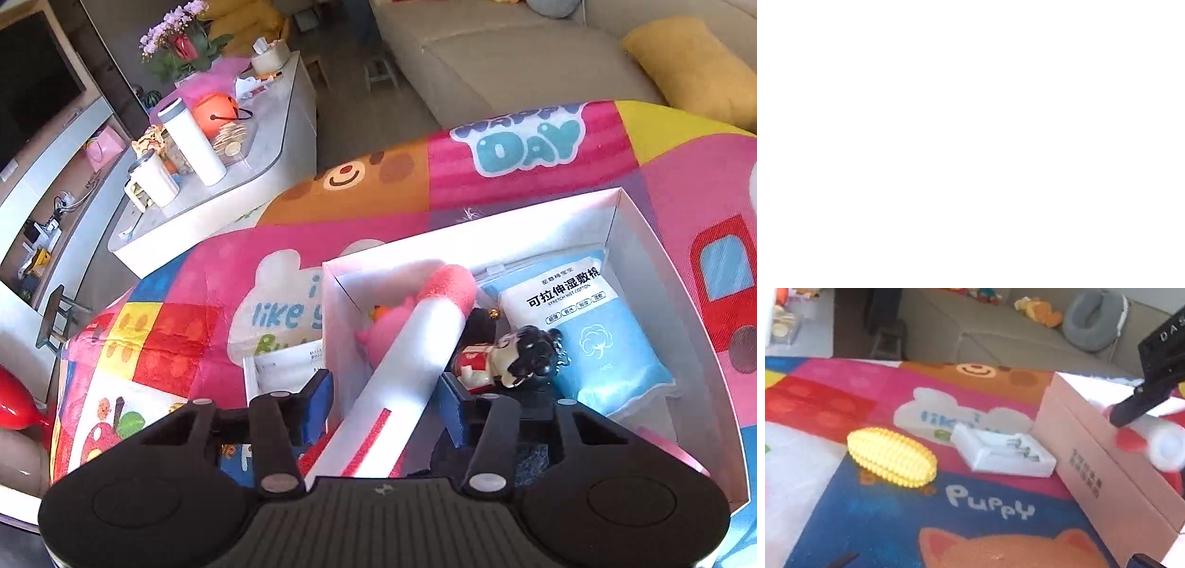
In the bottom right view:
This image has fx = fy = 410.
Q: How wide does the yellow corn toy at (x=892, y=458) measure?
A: 0.031 m
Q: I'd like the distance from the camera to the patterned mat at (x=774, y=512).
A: 0.200 m
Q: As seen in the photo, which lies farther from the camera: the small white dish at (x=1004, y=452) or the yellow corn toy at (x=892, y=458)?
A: The small white dish
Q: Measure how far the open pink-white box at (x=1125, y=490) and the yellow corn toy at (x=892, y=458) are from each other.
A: 0.149 m
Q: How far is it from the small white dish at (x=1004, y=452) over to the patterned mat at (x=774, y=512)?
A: 0.179 m
